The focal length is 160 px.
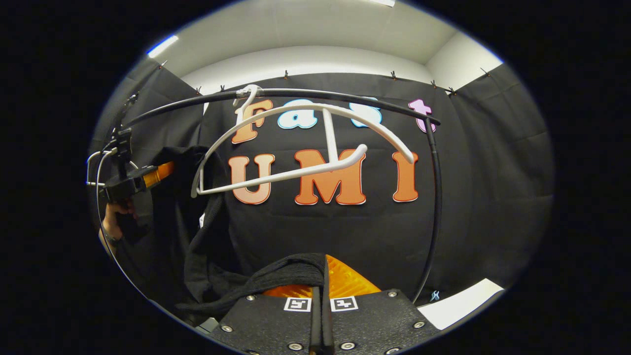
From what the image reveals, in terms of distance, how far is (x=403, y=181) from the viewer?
767 millimetres

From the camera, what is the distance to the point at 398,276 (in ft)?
2.325

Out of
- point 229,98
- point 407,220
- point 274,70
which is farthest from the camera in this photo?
point 274,70

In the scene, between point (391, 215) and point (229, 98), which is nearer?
point (229, 98)

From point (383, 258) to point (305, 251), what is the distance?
445 millimetres

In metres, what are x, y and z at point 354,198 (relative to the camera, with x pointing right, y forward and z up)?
(0.193, 0.787, -0.098)

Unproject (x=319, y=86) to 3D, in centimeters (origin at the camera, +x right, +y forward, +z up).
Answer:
(1.4, 88.8, 73.5)

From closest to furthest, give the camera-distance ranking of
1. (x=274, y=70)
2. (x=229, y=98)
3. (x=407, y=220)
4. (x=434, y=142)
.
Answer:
(x=229, y=98) < (x=434, y=142) < (x=407, y=220) < (x=274, y=70)

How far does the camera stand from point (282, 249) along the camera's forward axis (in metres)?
0.809

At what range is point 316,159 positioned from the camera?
828mm

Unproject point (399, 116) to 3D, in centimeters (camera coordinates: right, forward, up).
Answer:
(50.7, 80.4, 45.6)

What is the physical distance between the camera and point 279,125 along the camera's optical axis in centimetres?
87.7

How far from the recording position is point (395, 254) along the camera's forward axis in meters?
0.730

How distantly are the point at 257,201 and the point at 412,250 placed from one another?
38.41 inches

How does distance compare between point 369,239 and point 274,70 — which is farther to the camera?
point 274,70

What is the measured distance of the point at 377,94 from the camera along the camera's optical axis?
0.838 meters

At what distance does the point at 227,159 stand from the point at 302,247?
770mm

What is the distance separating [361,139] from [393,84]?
0.623m

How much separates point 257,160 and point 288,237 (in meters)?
0.529

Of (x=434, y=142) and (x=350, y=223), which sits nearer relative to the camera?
(x=434, y=142)

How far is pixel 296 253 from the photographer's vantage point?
79.5 cm

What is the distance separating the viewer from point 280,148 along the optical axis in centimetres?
86.1

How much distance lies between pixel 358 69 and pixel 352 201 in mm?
1177
